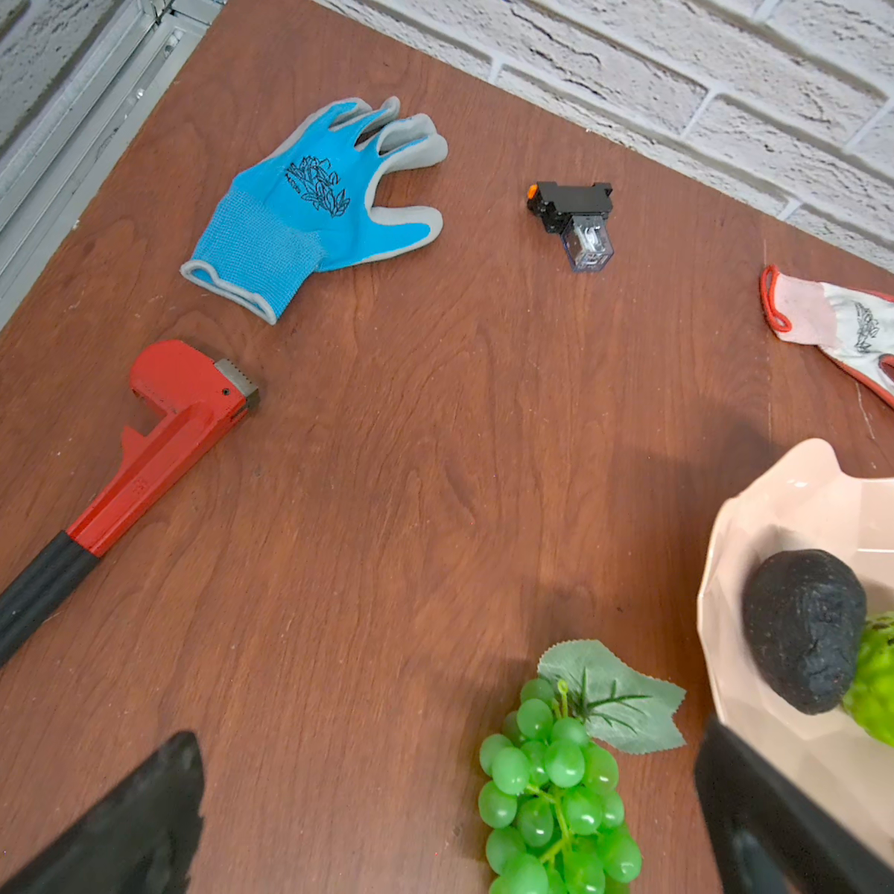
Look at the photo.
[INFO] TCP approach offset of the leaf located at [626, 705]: 11.7 cm
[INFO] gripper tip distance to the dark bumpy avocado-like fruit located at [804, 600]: 29.3 cm
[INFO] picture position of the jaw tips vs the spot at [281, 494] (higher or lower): Lower
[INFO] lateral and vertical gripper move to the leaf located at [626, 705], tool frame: 9.0 cm right / 14.0 cm down
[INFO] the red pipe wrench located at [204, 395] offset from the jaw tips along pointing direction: 20.3 cm
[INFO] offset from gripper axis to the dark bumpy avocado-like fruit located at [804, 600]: 20.9 cm right / 11.8 cm down
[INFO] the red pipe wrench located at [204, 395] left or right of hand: Left
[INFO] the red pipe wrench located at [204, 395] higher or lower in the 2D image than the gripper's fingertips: Higher
